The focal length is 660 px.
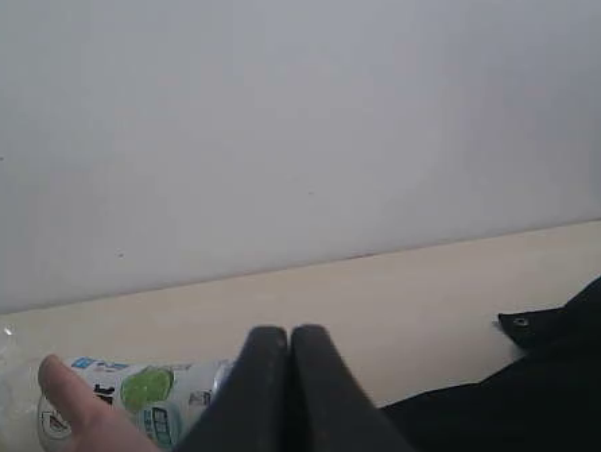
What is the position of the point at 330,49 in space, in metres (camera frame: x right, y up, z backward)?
(0.028, 0.165, -0.614)

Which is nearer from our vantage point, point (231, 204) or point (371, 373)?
point (371, 373)

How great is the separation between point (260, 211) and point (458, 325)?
0.230m

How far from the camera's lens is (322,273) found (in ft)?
2.296

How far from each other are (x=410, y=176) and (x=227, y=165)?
19.1 cm

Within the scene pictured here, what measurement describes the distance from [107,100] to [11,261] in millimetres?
203

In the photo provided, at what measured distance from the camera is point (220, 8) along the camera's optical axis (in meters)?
0.582

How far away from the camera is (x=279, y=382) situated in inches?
3.81

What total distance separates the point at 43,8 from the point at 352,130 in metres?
0.303

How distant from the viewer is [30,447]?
434 mm

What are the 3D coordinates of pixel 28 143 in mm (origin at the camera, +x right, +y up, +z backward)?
(-256, 78, -620)

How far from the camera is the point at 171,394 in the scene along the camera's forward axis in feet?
1.357

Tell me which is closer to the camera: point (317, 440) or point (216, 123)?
point (317, 440)

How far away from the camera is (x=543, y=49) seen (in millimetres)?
643

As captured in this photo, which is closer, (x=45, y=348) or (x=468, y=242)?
(x=45, y=348)

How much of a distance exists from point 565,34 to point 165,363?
18.94 inches

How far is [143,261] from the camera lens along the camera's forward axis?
697 mm

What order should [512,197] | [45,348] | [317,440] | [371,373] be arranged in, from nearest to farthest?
[317,440] < [371,373] < [45,348] < [512,197]

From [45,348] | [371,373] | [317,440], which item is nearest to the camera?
[317,440]

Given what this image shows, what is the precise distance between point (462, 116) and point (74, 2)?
1.253 ft

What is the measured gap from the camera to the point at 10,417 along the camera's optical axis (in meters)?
0.435

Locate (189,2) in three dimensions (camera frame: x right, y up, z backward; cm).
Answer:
(-9.8, 19.7, -57.5)

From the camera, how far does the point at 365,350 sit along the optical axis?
1.835 feet
